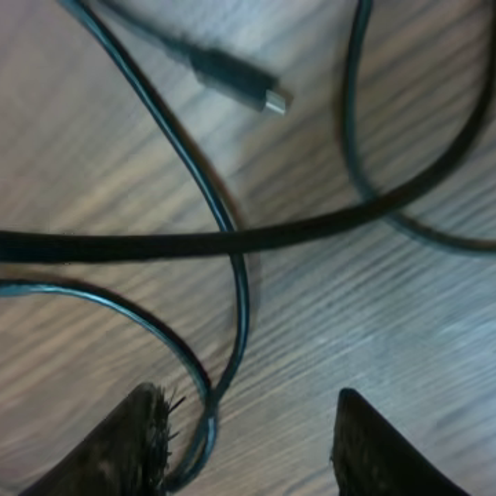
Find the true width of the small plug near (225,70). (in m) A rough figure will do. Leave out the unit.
0.01

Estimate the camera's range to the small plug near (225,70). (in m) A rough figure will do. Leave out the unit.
0.14

